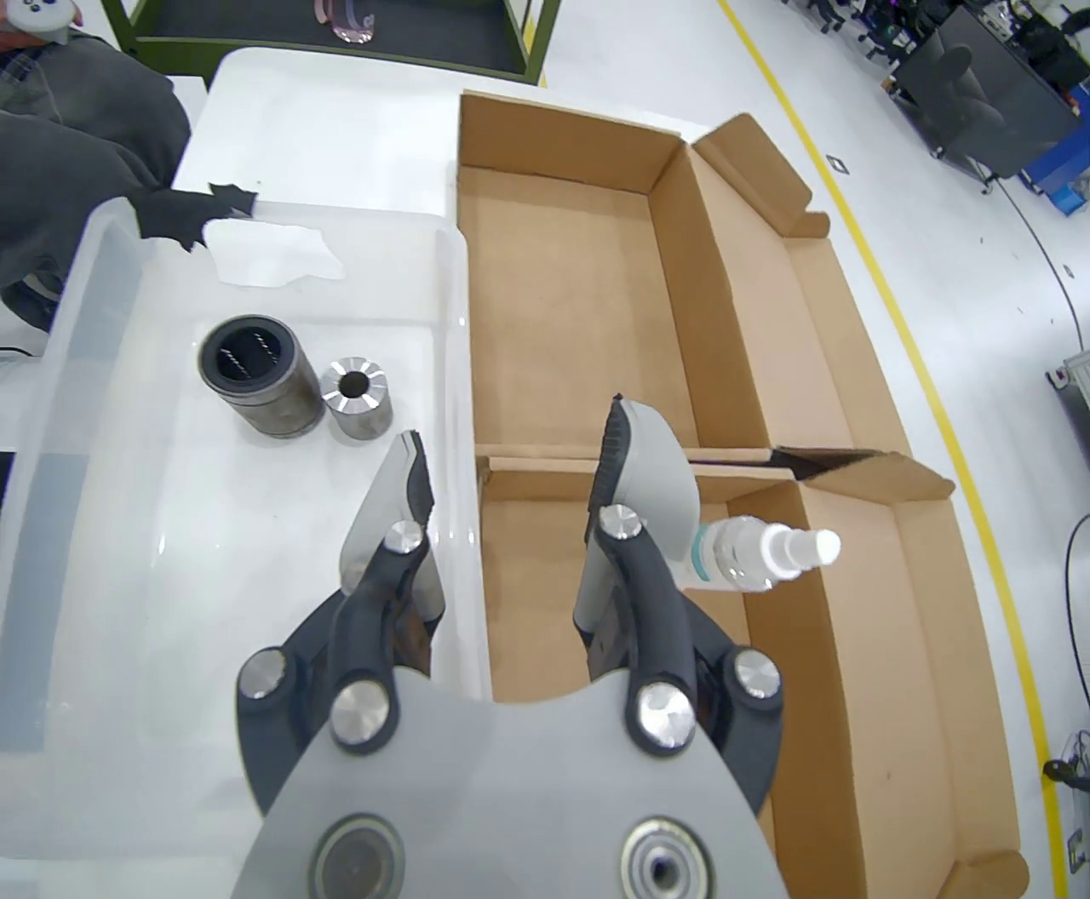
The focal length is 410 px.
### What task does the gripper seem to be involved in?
Sorting objects into boxes

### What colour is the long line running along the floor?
Yellow

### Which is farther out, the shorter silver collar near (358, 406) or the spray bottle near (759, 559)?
The shorter silver collar

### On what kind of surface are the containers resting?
A white table

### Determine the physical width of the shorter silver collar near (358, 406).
3.7 cm

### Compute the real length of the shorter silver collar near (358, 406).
5.7 cm

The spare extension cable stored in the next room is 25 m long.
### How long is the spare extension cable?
The spare extension cable is 25 m long.

